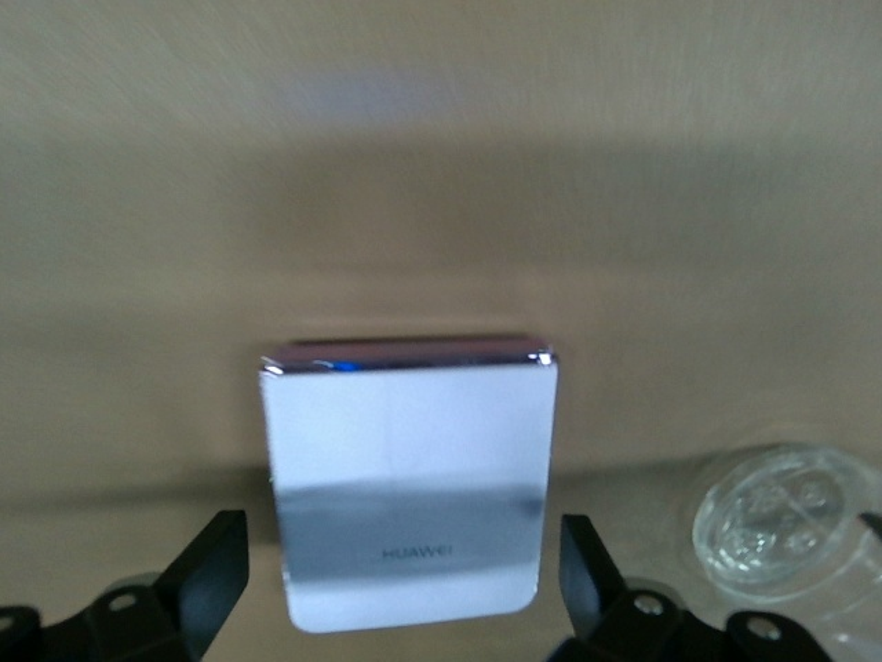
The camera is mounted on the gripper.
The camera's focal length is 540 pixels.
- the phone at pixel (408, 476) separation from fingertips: 2.5 centimetres.
